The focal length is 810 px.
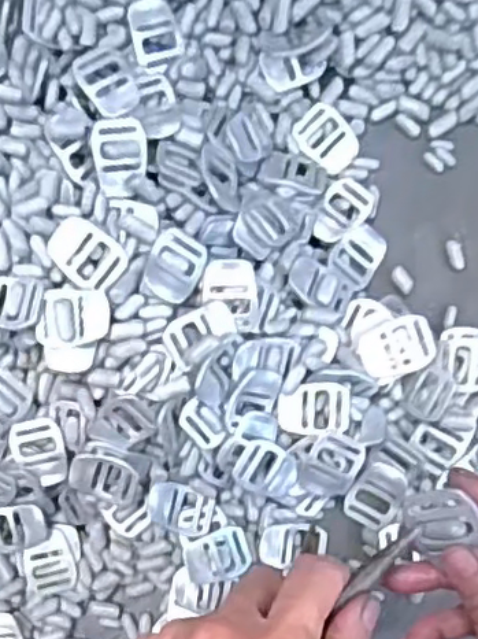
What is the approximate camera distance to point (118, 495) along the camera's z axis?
17.84 inches

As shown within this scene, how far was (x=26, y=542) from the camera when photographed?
46.0 cm

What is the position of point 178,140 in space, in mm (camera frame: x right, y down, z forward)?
(-35, -96, 481)

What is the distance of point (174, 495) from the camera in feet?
1.513

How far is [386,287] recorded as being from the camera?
50.9 cm

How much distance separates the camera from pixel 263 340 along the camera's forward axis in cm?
45.3

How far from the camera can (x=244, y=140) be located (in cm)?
50.4

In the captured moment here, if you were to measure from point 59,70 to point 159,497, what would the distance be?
245 mm

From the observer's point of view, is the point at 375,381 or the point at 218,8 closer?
the point at 375,381

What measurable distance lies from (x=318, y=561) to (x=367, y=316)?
0.695 ft

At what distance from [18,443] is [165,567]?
0.380ft

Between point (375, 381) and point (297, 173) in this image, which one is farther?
point (297, 173)

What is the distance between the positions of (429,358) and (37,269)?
0.717 feet

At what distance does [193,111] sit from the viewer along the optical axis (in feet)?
1.651

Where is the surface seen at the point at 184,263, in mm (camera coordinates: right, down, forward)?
(-30, -27, 444)

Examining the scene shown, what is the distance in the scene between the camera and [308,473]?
463 millimetres

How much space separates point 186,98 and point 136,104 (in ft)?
0.114

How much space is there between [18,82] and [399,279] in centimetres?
24.1

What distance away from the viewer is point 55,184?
1.436ft

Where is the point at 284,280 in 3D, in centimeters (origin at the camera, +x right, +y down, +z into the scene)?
(2.5, -2.0, 47.9)
